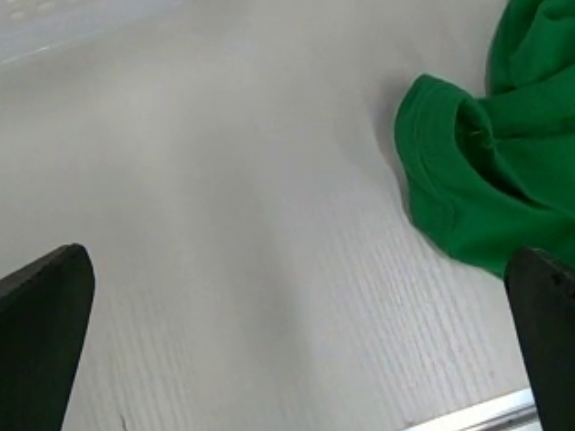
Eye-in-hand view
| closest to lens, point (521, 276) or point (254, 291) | Point (521, 276) |
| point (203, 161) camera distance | 370mm |
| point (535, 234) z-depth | 348mm |
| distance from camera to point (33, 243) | 366mm |
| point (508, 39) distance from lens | 370mm |
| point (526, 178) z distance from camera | 342mm |
